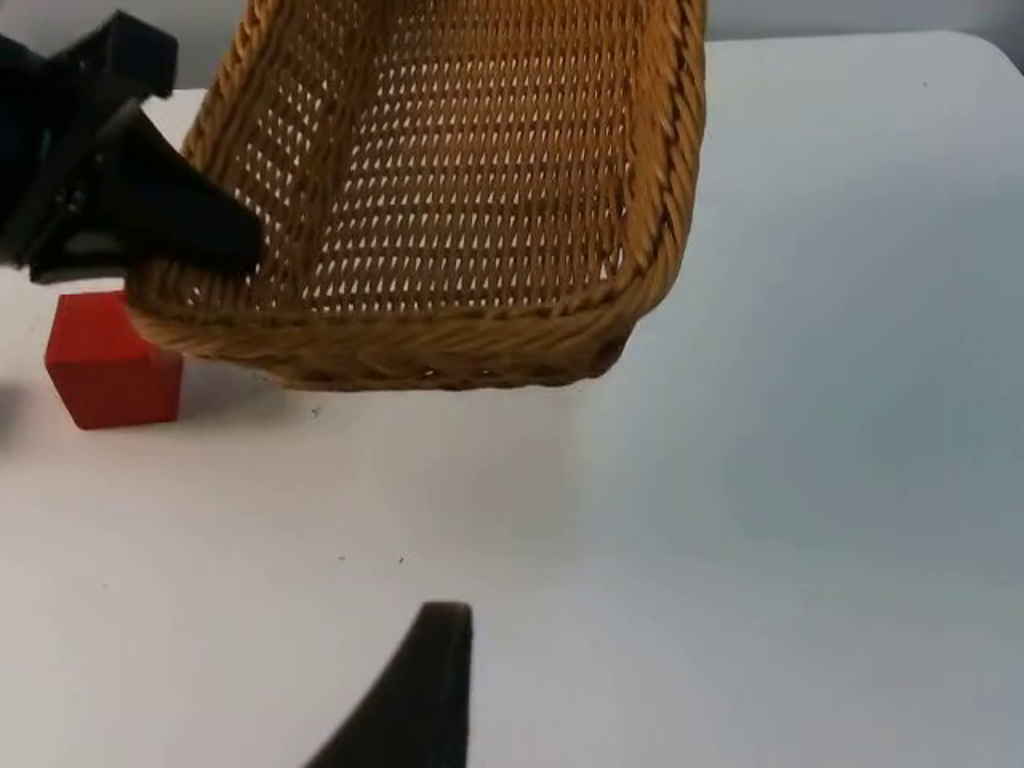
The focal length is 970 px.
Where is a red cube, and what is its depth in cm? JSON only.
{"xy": [112, 376], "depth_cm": 48.4}
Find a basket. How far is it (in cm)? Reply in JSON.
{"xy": [468, 172], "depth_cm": 43.4}
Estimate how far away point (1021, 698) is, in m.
0.413
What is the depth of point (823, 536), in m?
0.466
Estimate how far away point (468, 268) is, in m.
0.397
